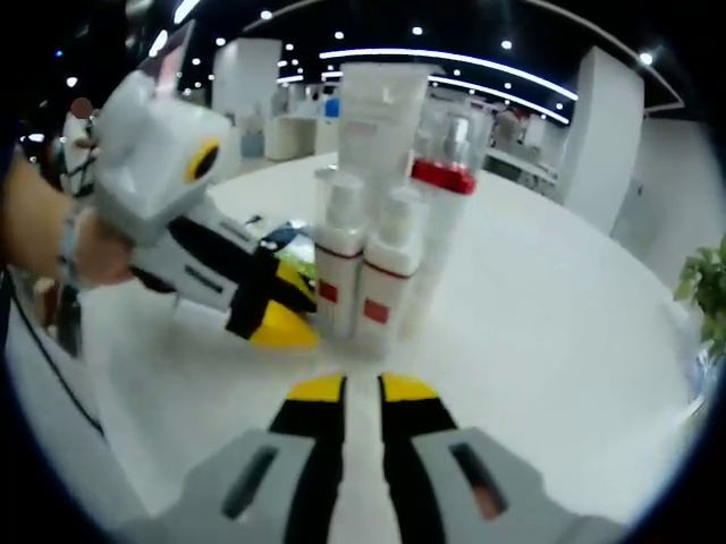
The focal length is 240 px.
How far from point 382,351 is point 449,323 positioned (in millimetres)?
80

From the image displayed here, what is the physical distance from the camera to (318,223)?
5.09 inches

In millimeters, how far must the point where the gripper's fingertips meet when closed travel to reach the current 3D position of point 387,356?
45

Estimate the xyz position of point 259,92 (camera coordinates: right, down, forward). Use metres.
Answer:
(-1.718, -2.950, 2.817)

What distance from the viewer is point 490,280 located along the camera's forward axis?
10.12 inches

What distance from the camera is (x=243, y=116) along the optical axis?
291.0 centimetres

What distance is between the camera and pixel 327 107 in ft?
7.719

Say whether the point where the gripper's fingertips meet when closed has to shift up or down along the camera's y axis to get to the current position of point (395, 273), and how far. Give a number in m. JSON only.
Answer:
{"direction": "up", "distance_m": 0.054}

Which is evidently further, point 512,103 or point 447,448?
point 512,103

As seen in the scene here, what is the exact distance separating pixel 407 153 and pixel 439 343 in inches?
5.78

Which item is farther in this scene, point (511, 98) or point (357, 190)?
point (511, 98)

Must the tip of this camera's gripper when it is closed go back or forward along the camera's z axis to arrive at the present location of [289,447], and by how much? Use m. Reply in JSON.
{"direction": "back", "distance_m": 0.073}

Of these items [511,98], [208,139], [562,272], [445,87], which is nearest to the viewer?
[208,139]

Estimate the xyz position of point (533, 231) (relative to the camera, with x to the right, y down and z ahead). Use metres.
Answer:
(0.361, -0.083, 0.406)

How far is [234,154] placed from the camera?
161.9 centimetres

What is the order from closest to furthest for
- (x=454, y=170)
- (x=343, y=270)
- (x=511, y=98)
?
(x=454, y=170)
(x=343, y=270)
(x=511, y=98)

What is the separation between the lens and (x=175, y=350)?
14.3 cm

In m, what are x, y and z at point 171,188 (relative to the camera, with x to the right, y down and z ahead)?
(-0.090, -0.039, 0.080)

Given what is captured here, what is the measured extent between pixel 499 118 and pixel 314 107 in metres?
2.695

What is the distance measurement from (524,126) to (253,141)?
205.28 inches

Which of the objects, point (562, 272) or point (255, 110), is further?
point (255, 110)

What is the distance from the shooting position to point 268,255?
0.556ft

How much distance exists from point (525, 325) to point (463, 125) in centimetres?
20.7

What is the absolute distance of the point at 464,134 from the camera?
0.102 metres

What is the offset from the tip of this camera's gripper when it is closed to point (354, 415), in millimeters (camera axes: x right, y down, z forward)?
(-17, 38, 6)

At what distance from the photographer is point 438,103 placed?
0.104m

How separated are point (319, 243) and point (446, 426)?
0.361 feet
